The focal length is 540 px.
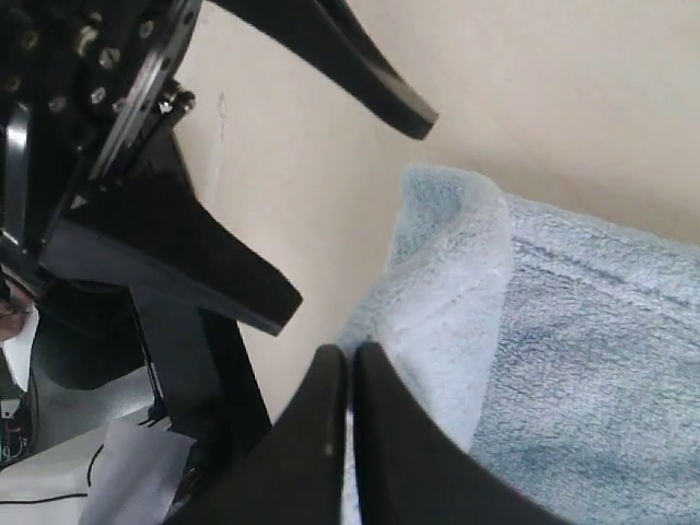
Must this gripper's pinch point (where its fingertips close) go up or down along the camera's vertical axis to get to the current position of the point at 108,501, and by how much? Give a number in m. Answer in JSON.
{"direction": "down", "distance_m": 0.148}

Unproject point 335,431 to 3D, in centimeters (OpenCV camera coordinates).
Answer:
(-0.2, 2.9, 8.3)

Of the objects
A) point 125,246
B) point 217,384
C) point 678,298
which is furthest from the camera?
point 217,384

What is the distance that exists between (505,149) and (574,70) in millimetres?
39

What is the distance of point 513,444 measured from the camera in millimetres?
213

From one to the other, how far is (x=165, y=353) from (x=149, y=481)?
5.51 inches

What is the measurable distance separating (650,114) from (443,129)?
0.090 meters

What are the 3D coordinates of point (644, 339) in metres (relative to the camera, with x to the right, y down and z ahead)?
(0.098, 0.033, 0.180)

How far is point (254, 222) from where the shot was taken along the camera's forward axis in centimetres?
37.7

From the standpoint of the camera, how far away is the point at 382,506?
0.062m

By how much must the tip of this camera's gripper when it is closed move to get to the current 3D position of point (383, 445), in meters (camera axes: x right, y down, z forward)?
(0.005, -0.003, -0.043)

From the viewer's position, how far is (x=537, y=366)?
205 mm

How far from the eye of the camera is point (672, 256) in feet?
0.572

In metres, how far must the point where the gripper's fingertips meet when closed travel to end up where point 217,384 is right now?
0.406

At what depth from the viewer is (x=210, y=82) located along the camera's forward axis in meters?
0.438

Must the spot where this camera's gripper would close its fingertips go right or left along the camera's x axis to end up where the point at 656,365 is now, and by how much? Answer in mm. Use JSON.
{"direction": "right", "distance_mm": 101}

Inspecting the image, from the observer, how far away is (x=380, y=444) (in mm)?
77

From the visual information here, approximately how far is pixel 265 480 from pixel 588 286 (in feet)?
0.517

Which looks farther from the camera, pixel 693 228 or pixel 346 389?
pixel 693 228

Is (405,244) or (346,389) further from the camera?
(405,244)

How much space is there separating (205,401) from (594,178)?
0.419m

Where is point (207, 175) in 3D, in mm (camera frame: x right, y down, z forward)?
(-113, -52, 432)

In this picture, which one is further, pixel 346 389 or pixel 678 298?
pixel 678 298

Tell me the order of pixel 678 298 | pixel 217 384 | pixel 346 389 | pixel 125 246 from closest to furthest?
pixel 346 389
pixel 125 246
pixel 678 298
pixel 217 384

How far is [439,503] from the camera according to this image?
62 mm

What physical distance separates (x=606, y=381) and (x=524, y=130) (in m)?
0.102

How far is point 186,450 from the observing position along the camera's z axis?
45.0cm
